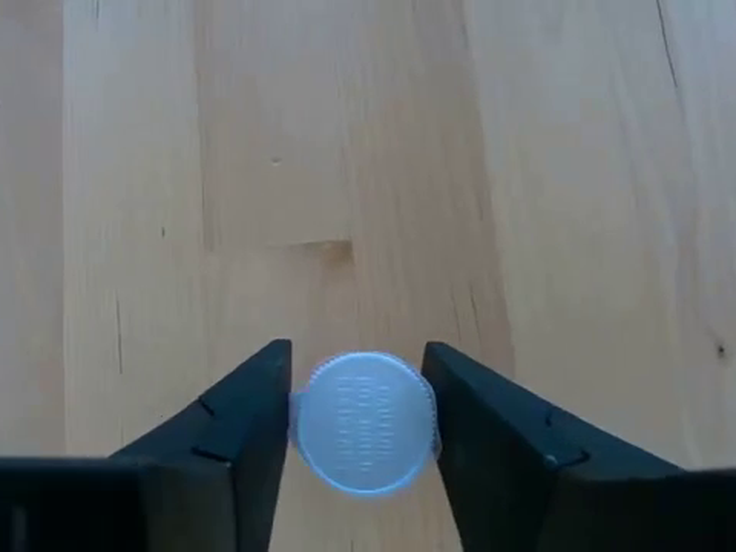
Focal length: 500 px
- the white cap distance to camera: 9 centimeters.
